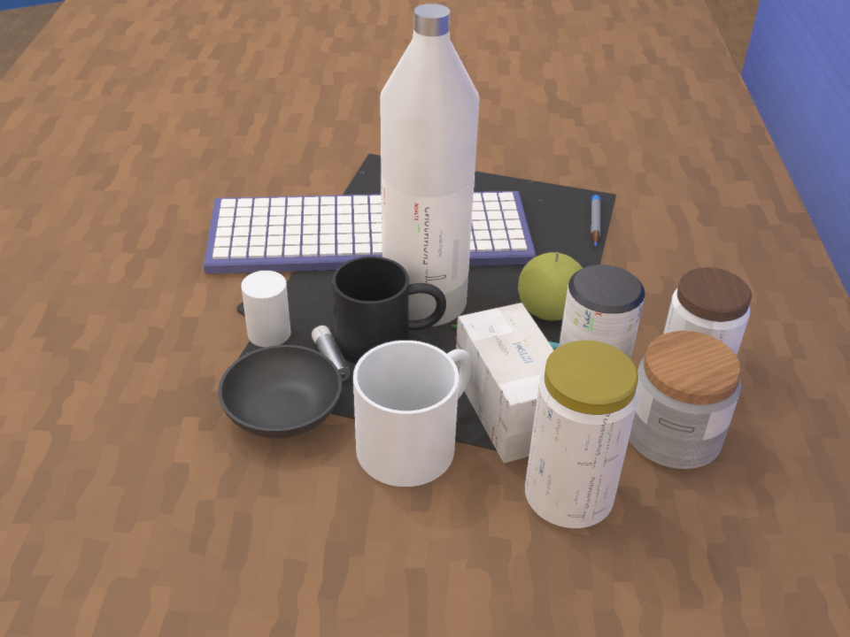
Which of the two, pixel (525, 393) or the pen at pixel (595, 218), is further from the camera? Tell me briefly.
Looks like the pen at pixel (595, 218).

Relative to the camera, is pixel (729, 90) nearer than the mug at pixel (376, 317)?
no

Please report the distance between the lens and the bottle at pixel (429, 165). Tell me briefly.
Approximately 0.839 meters.

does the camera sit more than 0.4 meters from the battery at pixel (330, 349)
yes

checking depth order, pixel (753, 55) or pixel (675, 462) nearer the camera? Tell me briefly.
Pixel (675, 462).

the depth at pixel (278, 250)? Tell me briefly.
Depth: 1.025 meters.

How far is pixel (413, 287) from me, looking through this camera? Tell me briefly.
About 0.899 meters.

